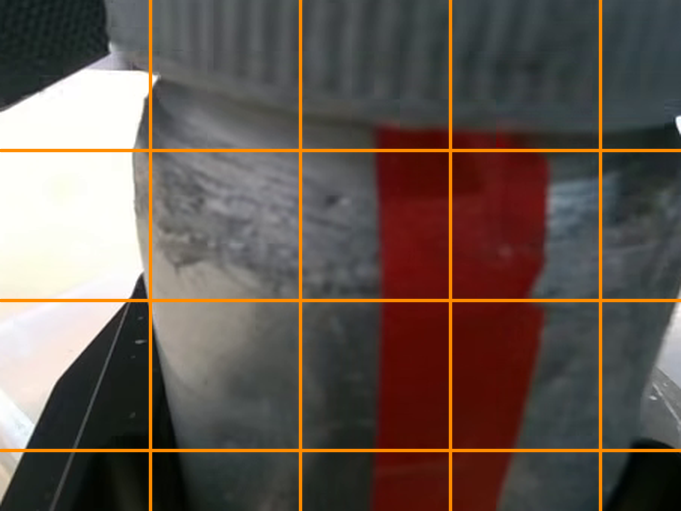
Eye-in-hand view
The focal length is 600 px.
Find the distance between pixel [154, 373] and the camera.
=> 6.5 centimeters
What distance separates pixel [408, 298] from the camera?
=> 5.8 centimeters
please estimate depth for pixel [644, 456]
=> 6.6 centimeters
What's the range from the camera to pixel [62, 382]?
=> 6.5 centimeters
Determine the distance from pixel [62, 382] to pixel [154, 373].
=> 1.1 centimeters
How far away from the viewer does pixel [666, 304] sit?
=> 6.5 centimeters
